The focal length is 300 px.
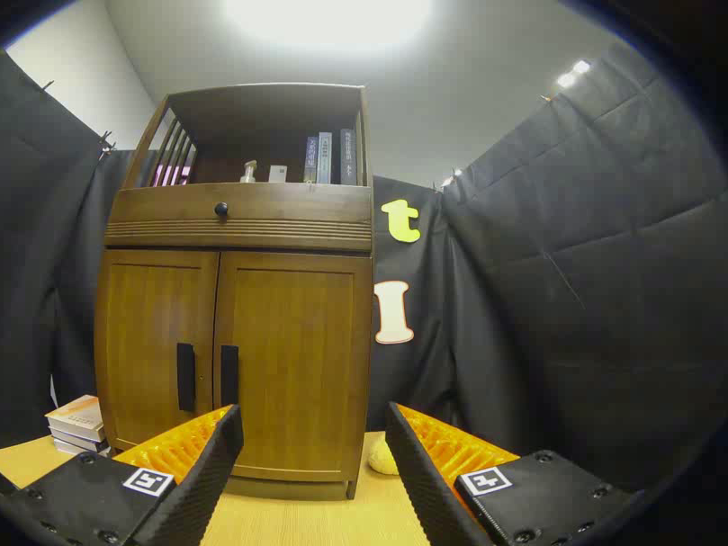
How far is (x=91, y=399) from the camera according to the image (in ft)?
1.664

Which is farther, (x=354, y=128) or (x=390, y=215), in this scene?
(x=390, y=215)

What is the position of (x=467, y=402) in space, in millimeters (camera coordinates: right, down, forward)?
(441, 575, 1008)

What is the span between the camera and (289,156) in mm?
862

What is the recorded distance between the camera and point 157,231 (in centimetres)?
45.5

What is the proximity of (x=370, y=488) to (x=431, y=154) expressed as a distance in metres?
1.897

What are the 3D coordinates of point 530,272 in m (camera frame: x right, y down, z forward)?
(0.583, -0.011, 0.886)

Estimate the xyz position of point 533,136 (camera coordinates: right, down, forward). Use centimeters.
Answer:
(68.4, -59.8, 86.3)

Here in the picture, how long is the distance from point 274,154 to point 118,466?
0.992m

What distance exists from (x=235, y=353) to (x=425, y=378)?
1.029 m

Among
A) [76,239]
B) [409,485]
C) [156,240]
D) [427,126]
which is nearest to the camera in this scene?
[409,485]

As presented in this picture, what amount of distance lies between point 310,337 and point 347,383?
0.117 metres

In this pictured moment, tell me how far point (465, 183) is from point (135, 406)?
1.533 metres

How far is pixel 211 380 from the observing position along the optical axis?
430 mm

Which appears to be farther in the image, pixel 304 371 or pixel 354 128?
pixel 354 128

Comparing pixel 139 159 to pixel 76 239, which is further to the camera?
pixel 76 239

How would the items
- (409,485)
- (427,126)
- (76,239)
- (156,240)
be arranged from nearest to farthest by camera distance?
(409,485), (156,240), (76,239), (427,126)

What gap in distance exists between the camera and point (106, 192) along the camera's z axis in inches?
34.76

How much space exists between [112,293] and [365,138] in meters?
0.684

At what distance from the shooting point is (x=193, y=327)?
44.3cm

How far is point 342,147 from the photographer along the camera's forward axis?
72.7 cm

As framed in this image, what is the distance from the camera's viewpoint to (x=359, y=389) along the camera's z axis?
1.583 ft

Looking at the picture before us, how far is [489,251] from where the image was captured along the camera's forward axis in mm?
1092
